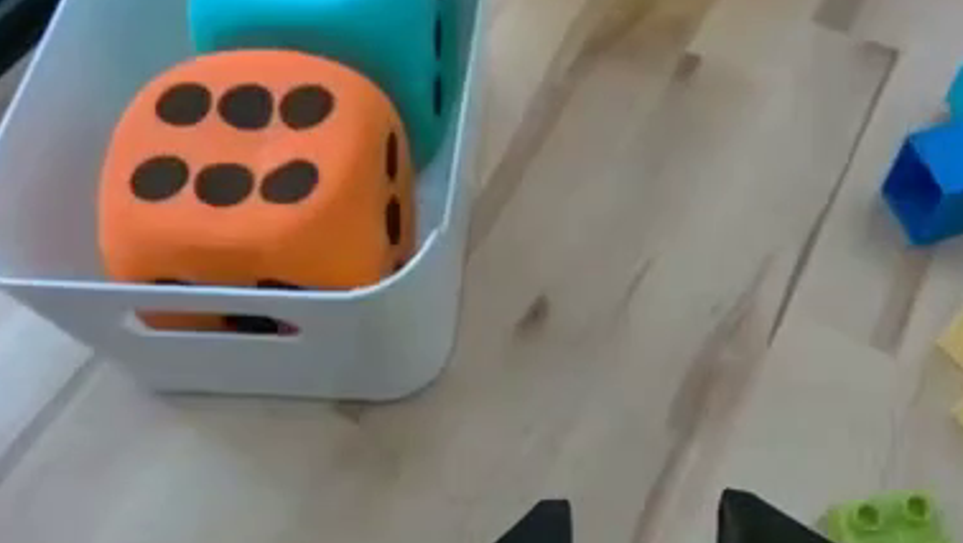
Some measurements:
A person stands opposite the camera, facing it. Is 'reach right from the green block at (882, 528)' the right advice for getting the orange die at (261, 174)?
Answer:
yes
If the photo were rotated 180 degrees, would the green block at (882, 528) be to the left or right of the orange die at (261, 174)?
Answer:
left
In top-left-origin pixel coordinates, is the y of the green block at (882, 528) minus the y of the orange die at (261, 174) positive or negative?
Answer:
positive
